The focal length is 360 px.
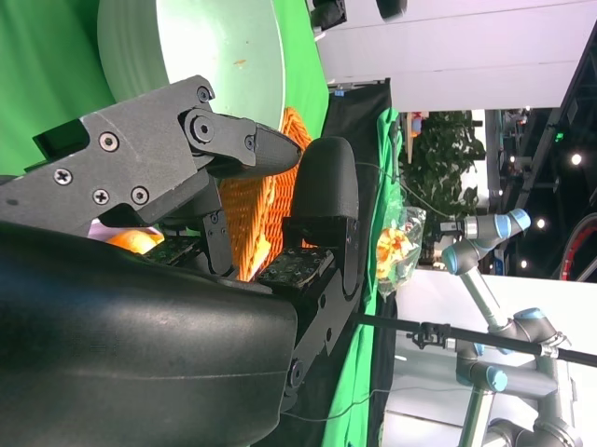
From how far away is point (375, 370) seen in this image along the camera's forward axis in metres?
1.150

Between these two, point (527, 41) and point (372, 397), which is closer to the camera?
point (372, 397)

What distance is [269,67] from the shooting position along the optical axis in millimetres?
357

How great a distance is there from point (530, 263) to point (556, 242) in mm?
435

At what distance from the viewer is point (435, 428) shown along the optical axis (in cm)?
171.7

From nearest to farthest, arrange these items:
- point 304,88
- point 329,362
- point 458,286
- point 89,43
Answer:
1. point 89,43
2. point 304,88
3. point 329,362
4. point 458,286

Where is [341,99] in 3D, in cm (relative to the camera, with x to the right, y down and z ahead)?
(13.3, -41.6, 122.4)

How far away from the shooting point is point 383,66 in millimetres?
2456

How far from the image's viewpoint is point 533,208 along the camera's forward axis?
5008 mm

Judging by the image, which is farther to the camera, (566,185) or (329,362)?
(566,185)

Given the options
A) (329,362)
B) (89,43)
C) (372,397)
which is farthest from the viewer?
(372,397)

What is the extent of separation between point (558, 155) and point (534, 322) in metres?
4.167

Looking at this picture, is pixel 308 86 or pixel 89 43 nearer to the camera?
pixel 89 43

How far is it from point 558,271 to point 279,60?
18.513ft

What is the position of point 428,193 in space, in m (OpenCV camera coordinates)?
(1.602, -0.368, 4.607)

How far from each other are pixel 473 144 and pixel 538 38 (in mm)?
2139

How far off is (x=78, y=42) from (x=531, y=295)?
2.117 meters

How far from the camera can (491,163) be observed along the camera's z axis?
515.5 cm

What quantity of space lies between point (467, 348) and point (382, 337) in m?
0.414

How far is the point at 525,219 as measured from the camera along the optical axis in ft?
4.099

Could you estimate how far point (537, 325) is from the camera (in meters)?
1.533

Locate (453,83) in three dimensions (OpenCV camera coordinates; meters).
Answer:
(1.024, -0.942, 2.439)

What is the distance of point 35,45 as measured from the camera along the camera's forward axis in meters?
0.234
